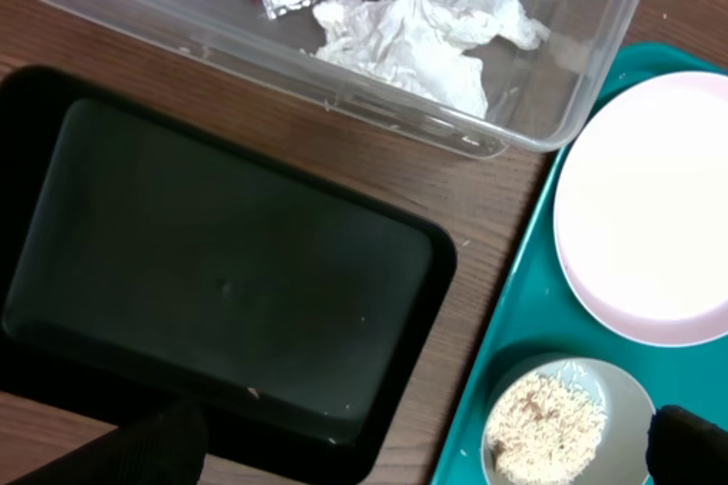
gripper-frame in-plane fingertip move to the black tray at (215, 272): 14.3 centimetres to the left; 7.2 centimetres down
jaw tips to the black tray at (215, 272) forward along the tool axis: 20.3 centimetres
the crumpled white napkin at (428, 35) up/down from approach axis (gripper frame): 7.1 centimetres up
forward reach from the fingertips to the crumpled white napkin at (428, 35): 22.9 centimetres
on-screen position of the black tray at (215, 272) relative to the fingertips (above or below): above
